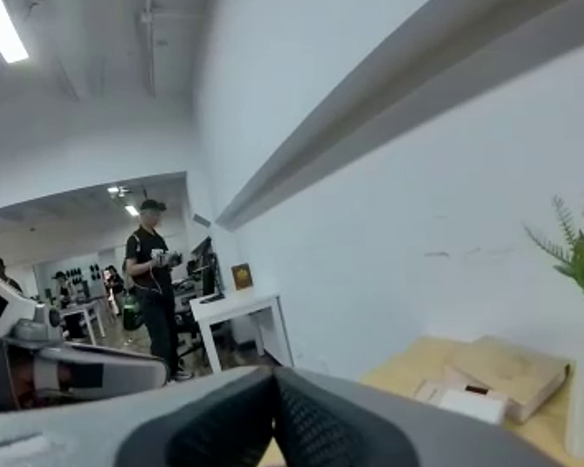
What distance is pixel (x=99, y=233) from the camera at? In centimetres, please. 409.7 centimetres
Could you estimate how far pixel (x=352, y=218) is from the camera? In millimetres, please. 955 millimetres
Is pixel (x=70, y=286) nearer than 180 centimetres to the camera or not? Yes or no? no
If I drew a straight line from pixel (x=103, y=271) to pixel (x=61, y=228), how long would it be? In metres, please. 1.206 metres
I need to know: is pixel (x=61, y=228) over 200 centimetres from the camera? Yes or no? yes
